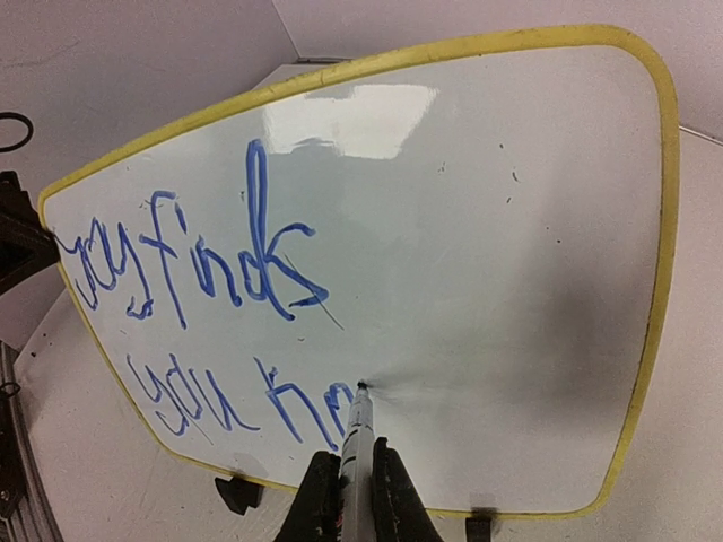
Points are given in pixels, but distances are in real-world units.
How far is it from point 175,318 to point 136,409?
0.405ft

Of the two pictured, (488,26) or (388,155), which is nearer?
(388,155)

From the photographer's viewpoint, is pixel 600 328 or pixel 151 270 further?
pixel 151 270

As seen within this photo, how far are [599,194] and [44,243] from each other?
0.27 m

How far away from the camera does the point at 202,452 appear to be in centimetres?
23.6

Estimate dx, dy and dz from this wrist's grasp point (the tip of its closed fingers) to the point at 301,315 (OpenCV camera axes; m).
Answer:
(-0.022, -0.035, 0.053)

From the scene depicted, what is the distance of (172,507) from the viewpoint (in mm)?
256

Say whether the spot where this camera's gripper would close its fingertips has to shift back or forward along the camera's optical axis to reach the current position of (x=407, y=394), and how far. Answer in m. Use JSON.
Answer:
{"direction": "forward", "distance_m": 0.054}

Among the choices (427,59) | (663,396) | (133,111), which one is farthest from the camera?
(133,111)

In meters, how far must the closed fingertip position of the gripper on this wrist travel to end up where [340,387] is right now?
0.07

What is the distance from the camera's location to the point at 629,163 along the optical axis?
0.279 ft

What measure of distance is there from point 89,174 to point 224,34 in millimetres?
541

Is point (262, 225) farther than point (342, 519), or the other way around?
point (262, 225)

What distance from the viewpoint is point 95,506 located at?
0.28m

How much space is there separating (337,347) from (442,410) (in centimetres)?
4.9

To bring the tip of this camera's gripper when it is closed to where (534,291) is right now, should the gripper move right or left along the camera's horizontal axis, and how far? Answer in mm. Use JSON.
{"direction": "right", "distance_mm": 54}

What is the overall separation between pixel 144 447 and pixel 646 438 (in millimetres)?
394

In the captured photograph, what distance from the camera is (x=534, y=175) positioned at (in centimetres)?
9.7

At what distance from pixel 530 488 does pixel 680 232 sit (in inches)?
9.36

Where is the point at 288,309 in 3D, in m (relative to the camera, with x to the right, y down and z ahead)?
(-0.025, 0.014, 0.148)

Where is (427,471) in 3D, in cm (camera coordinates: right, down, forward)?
(3.5, 9.4, 16.6)

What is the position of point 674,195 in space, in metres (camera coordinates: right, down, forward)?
(0.092, -0.022, 0.083)

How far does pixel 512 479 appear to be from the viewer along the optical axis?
0.500 ft

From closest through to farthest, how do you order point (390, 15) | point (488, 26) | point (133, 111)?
point (488, 26)
point (390, 15)
point (133, 111)

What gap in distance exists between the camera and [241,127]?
0.12 m

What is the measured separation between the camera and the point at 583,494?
0.14 meters

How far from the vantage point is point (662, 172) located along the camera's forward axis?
8.2 cm
